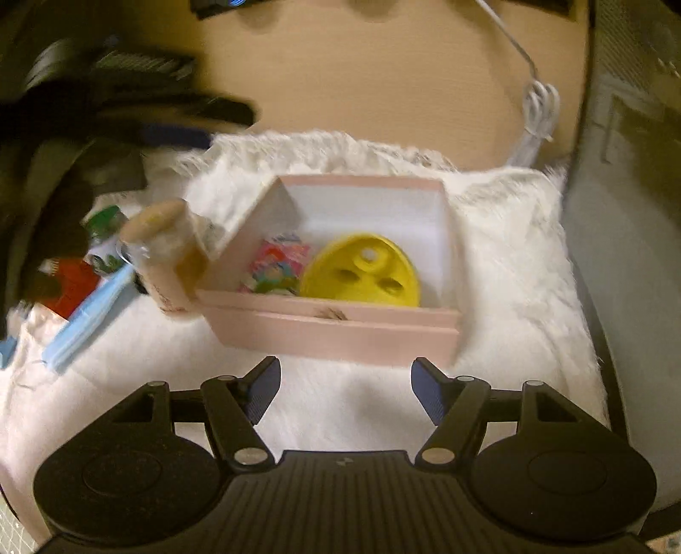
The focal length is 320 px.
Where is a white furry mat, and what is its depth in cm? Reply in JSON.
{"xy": [511, 272], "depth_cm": 30.3}
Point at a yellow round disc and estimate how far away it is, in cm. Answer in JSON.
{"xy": [362, 277], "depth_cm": 26.4}
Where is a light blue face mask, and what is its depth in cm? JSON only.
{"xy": [85, 319], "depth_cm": 26.6}
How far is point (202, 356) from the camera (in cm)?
25.8
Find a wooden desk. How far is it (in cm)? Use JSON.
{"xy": [383, 85], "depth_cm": 33.8}
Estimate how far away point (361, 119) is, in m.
0.38
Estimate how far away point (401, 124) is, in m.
0.37
